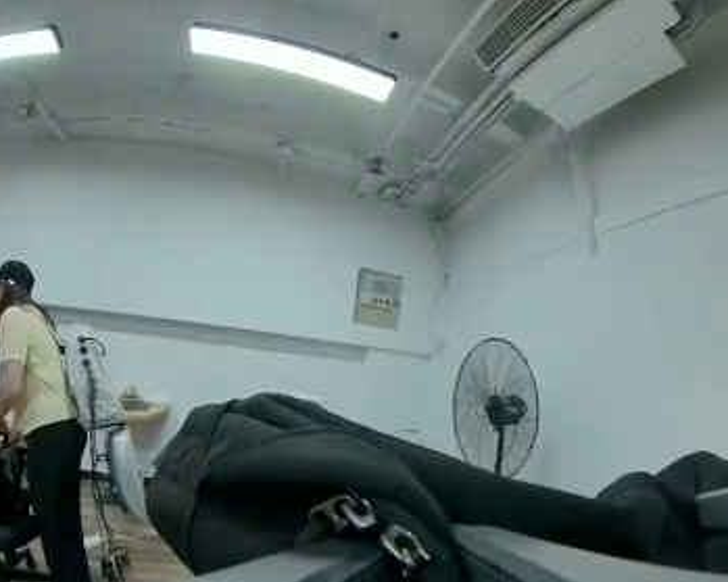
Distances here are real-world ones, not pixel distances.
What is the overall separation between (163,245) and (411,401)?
9.402 feet

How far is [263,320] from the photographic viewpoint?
2923 millimetres

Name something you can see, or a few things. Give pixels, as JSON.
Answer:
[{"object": "bag", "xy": [282, 457]}]

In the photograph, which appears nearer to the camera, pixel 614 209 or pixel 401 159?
pixel 614 209

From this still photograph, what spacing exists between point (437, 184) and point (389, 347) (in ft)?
5.645

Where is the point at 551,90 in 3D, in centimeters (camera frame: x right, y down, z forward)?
(102.2, -124.8, 157.8)

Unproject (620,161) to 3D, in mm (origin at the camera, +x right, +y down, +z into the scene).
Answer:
(1512, -900, 1560)

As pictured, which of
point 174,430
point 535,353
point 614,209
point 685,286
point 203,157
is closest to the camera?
point 685,286

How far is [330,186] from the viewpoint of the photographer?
132.15 inches

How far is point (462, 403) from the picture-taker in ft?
5.567

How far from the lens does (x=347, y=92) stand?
2478 millimetres

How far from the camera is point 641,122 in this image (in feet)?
4.696

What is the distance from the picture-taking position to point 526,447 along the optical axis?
139.0 centimetres

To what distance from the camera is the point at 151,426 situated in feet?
8.272

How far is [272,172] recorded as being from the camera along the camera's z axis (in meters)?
3.228

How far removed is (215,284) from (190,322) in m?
0.403

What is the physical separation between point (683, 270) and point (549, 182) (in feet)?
4.178

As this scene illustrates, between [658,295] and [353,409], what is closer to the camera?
[658,295]
